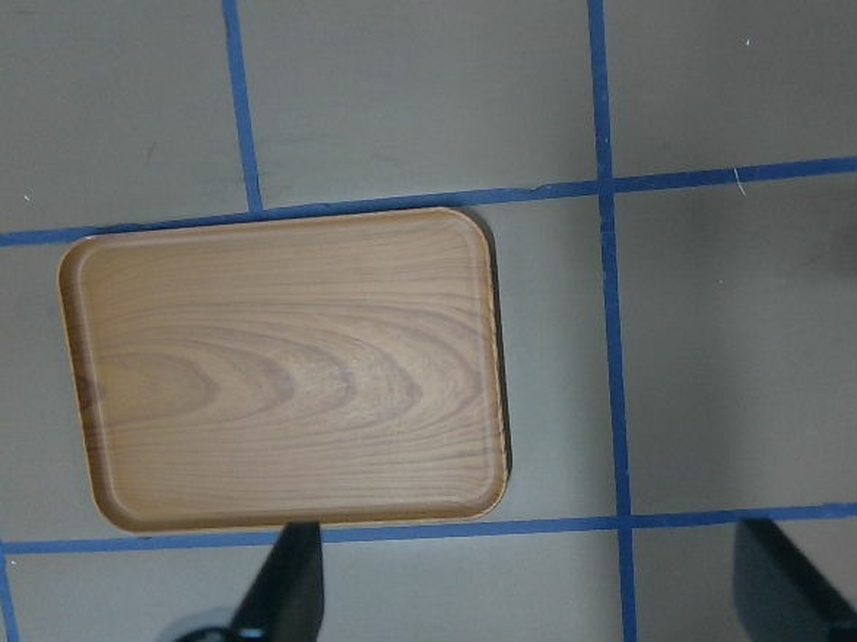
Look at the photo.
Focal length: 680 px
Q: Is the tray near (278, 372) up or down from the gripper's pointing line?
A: down
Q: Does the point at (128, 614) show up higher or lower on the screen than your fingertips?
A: lower
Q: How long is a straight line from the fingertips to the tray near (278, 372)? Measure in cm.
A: 36.4
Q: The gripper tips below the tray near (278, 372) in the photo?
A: yes
